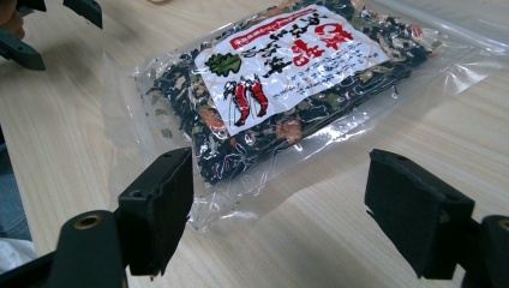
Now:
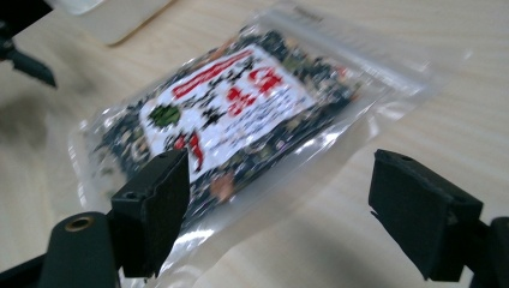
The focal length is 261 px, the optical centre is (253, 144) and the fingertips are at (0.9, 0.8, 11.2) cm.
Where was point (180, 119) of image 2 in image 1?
[241, 66]
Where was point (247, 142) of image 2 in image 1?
[316, 90]
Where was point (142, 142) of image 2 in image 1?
[199, 86]
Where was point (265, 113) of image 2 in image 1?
[335, 64]
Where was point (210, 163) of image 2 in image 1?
[275, 109]
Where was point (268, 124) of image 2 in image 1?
[338, 74]
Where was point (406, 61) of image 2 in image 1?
[491, 24]
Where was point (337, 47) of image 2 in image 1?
[410, 8]
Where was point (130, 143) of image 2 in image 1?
[185, 87]
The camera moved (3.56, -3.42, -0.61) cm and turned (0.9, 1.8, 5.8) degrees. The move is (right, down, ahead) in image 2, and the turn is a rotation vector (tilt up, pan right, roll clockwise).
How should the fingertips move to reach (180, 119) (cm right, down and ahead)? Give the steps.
Match in image 1: (241, 66)
Lens distortion: small
Without the rotation = (241, 66) rotated by (-0.9, -1.8, -5.8) degrees = (225, 72)
Shift in y = 72 - 119 = -47 px
Pixels from centre = 72 - 144 = -72 px
Depth = (focal length × move down - pixels from centre × move ahead) / shift = (261 × (-3.42) - (-72) × (-0.61)) / (-47) = (-892.62 - 43.92) / (-47) = -936.54 / (-47) = 19.9 cm
Right of the camera = (x - centre x) × depth / focal length = (180 - 253) × 19.9 / 261 = -5.6 cm
Down from the camera = (y - centre y) × depth / focal length = (119 - 144) × 19.9 / 261 = -1.9 cm
From the fingertips = (right, down, depth) - fingertips = (-5.6, -1.9, 19.9) - (0.9, 0.8, 11.2) = (-6.5, -2.7, 8.7) cm
Between the fingers? no
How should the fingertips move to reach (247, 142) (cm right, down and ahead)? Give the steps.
Match in image 1: (316, 90)
Lens distortion: small
Without the rotation = (316, 90) rotated by (-0.9, -1.8, -5.8) degrees = (302, 89)
Shift in x = 302 - 247 = 55 px
Pixels from centre = 302 - 253 = 49 px
Depth = (focal length × move right - pixels from centre × move ahead) / shift = (261 × 3.56 - 49 × (-0.61)) / 55 = (929.16 - (-29.89)) / 55 = 959.05 / 55 = 17.4 cm
Right of the camera = (x - centre x) × depth / focal length = (247 - 253) × 17.4 / 261 = -0.4 cm
Down from the camera = (y - centre y) × depth / focal length = (142 - 144) × 17.4 / 261 = -0.1 cm
From the fingertips = (right, down, depth) - fingertips = (-0.4, -0.1, 17.4) - (0.9, 0.8, 11.2) = (-1.3, -0.9, 6.2) cm
Between the fingers? no
